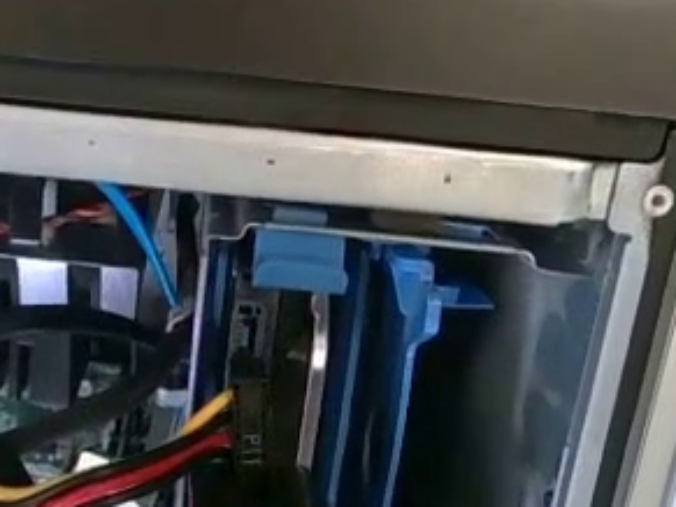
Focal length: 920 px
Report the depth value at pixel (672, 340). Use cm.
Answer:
approx. 35 cm
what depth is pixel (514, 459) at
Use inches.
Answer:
approx. 8 in
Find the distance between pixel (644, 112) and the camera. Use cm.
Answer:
approx. 15 cm
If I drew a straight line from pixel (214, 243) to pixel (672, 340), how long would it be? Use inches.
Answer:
approx. 9 in
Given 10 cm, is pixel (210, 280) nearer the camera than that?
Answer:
no
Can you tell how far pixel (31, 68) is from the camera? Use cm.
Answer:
approx. 13 cm
